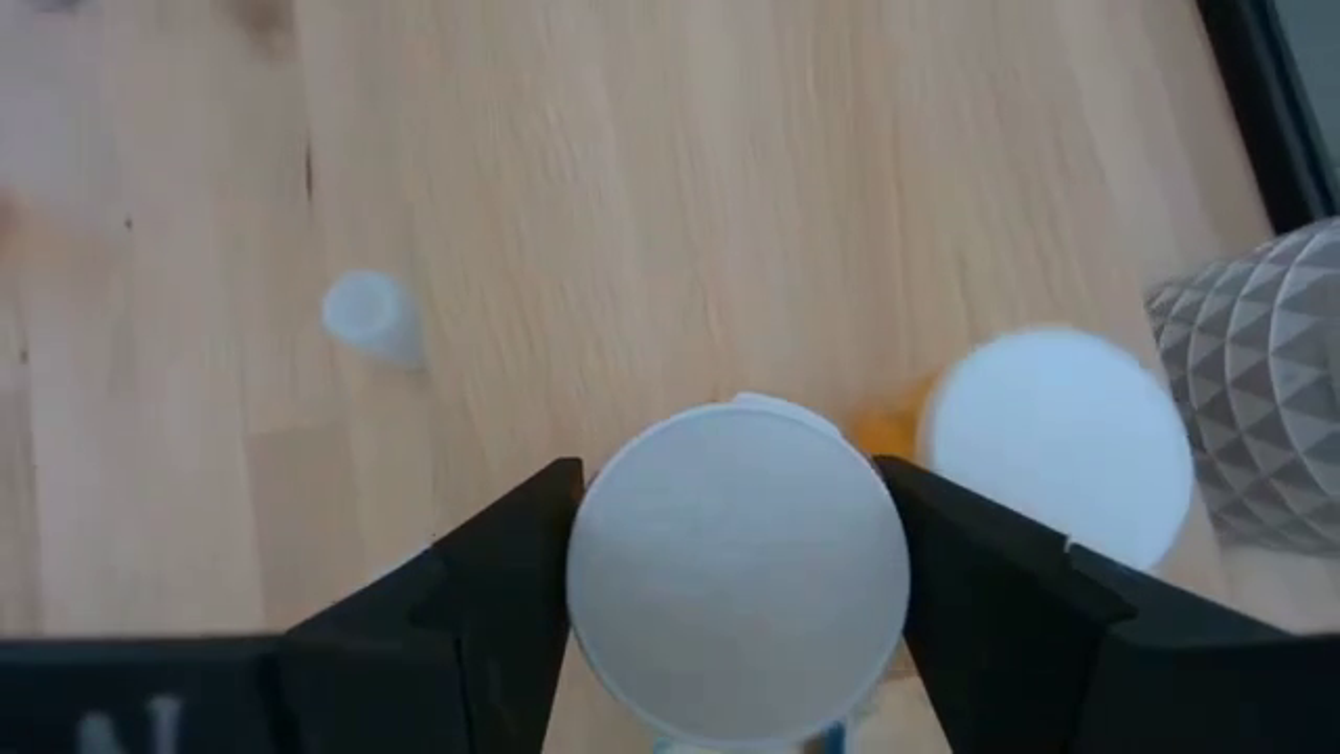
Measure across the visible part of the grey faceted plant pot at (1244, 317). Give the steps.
Physical size: about 11.3 cm
Opposite edges: (1243, 258), (1243, 541)
Apparent size = 541 - 258 = 283 px
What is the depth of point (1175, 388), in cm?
27.1
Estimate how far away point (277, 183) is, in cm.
33.4
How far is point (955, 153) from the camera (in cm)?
19.1
